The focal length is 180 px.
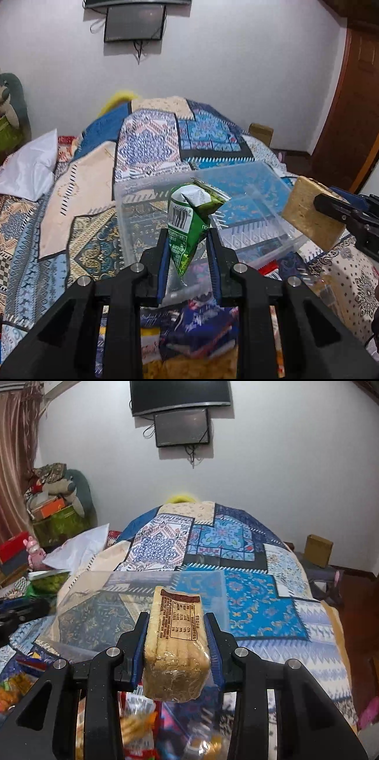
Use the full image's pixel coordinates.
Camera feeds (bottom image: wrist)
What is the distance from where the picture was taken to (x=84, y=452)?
3.993 ft

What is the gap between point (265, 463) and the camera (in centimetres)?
105.3

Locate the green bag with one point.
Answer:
[48, 581]

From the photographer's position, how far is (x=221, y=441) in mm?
1035

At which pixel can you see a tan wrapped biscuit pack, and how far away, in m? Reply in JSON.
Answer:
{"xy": [177, 644], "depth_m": 0.086}

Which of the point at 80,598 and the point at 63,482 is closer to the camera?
the point at 80,598

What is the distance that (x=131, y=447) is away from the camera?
1.16m

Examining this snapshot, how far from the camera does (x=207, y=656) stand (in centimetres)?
8.3

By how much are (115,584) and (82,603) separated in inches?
3.55

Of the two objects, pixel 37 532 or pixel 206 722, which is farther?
pixel 37 532

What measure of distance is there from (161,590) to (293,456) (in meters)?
1.42

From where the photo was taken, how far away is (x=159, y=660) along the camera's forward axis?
0.08m

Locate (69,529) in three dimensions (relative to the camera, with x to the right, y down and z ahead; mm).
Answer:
(-1054, -375, 1326)

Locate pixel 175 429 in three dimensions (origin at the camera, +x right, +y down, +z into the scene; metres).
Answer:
(-0.079, -0.982, 0.973)

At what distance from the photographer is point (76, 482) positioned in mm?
1288

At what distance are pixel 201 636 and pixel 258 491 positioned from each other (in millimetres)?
1364

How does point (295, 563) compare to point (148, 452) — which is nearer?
point (295, 563)

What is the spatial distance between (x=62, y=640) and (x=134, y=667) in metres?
0.31

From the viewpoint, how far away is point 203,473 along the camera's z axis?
120.9 centimetres
